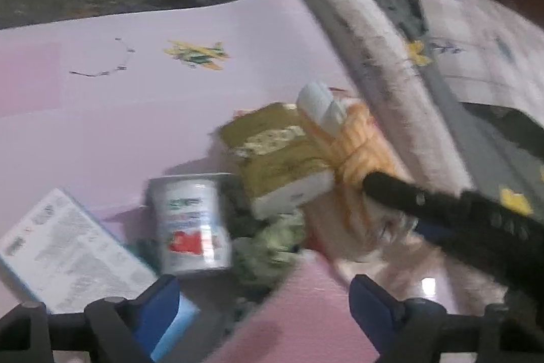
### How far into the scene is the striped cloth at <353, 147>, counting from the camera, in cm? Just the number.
23.5

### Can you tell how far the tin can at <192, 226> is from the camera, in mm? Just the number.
231

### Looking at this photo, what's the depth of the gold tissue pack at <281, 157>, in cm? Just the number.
23.6

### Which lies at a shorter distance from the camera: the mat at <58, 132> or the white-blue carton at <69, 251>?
white-blue carton

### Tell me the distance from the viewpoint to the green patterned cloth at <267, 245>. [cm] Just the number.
22.1

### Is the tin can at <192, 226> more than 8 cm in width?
Nope

